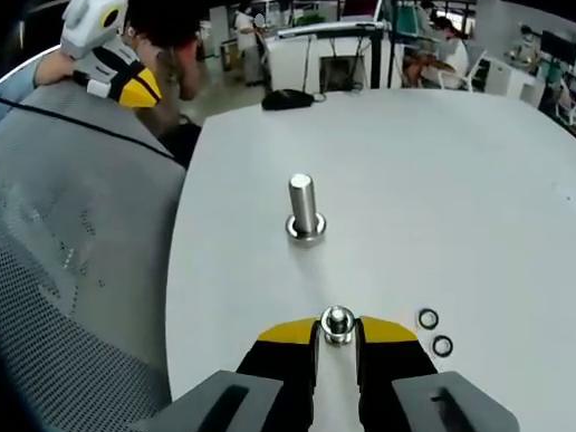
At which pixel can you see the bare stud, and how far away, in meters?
(304, 209), 0.192 meters

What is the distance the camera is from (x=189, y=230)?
26.0 cm

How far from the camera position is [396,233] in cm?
21.3

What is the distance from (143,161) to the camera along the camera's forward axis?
0.284 m

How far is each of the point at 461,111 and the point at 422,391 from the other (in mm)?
603

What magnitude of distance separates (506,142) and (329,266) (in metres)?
0.454

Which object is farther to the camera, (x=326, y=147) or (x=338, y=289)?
(x=326, y=147)

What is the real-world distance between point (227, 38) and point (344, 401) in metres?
5.596

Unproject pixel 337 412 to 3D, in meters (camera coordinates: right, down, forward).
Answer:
(0.027, 0.135, 0.118)

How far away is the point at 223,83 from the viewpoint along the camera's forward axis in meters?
3.536

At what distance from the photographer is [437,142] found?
1.046 feet

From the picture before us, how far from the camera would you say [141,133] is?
0.287 meters

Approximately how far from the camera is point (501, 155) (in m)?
0.279

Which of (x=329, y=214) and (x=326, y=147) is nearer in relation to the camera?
(x=329, y=214)

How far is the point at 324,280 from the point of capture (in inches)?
7.61

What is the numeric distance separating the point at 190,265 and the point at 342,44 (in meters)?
2.142

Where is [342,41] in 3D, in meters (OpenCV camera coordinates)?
(0.405, -1.517, 1.612)

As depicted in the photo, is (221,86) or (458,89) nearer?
(458,89)
